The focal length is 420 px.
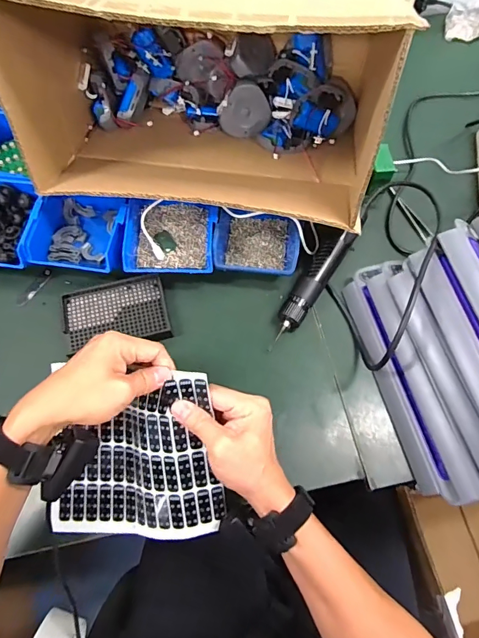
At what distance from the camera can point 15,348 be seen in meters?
0.565

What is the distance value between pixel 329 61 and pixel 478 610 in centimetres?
132.0

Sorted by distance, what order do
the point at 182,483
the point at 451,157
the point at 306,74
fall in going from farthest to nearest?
the point at 451,157 → the point at 306,74 → the point at 182,483

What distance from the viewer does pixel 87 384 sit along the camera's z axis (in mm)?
377

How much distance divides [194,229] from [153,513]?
0.371m

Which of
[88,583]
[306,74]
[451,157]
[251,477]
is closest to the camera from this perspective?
[251,477]

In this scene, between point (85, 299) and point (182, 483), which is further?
point (85, 299)

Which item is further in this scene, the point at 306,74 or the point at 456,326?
the point at 306,74

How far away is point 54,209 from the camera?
59.6 centimetres

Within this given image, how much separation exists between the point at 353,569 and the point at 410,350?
24.2 cm

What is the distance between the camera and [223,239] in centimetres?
59.6

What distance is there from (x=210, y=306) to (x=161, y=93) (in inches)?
13.45

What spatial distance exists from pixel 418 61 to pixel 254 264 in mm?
527

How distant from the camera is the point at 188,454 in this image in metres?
0.430

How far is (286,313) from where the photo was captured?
54.1cm

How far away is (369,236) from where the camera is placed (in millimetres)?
619

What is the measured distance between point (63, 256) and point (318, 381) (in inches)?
15.32

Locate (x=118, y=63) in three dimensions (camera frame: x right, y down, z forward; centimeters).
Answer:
(-17.5, -37.0, 60.2)

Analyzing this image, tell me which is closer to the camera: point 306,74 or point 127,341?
point 127,341

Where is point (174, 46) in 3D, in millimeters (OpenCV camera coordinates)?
(-98, -411, 627)

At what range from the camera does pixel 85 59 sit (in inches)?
23.64

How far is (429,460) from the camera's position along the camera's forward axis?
0.471 metres

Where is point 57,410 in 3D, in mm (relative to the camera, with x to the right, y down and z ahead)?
(-161, 81, 366)
